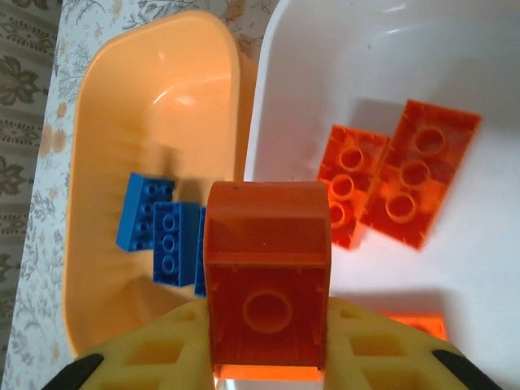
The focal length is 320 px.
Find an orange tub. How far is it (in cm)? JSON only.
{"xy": [165, 99], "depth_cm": 28.1}
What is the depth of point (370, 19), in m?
0.165
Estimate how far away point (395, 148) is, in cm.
15.0
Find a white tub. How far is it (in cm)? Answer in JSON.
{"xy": [344, 61], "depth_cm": 18.2}
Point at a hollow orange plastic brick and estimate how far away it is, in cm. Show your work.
Location: (432, 138)
Opposite edges: (386, 234), (445, 108)
Span in the image = √((445 − 386)² + (234 − 108)²) = 139 px
Actual span ≈ 6.2 cm
Depth = focal length × actual span / span in the image = 320 × 6.2 / 139 = 14.3 cm
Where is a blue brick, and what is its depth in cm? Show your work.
Location: (145, 190)
Opposite edges: (136, 250), (152, 176)
Span in the image = √((152 − 136)² + (250 − 176)²) = 76 px
Actual span ≈ 6.3 cm
Depth = focal length × actual span / span in the image = 320 × 6.3 / 76 = 26.5 cm
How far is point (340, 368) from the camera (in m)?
0.062
